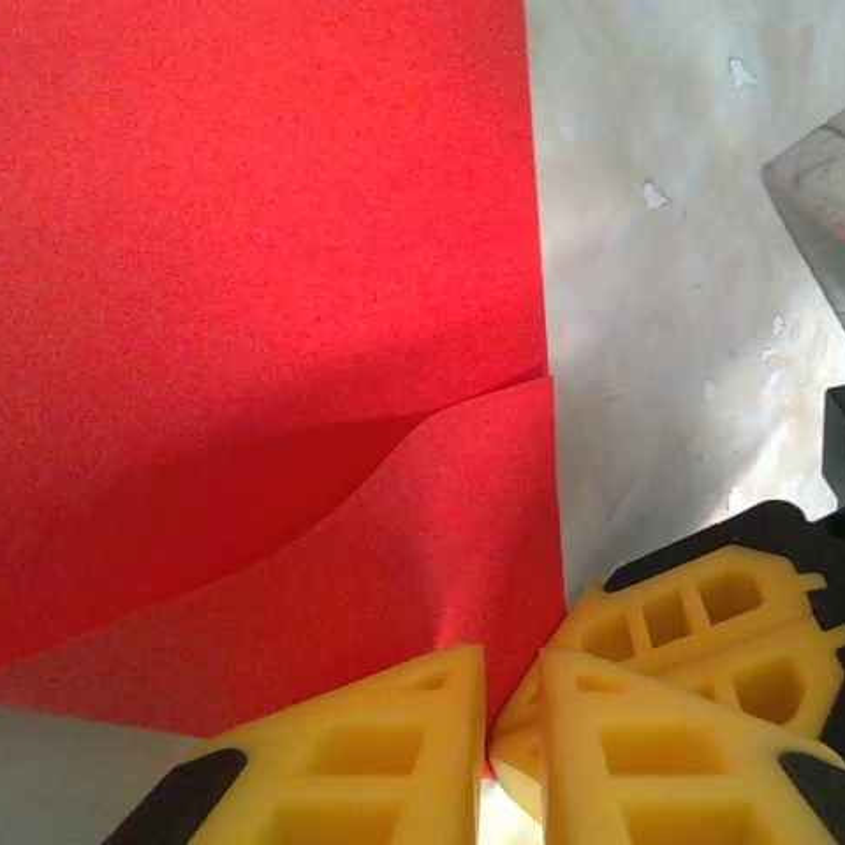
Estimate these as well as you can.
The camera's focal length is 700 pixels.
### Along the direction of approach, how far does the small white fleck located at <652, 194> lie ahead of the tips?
~8.4 cm.

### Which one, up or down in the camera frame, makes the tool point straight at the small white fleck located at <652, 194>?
Up.

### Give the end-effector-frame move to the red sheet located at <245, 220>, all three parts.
Left: 3.1 cm, up: 5.8 cm, forward: 1.3 cm.

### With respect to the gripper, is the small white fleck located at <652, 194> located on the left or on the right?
Right.

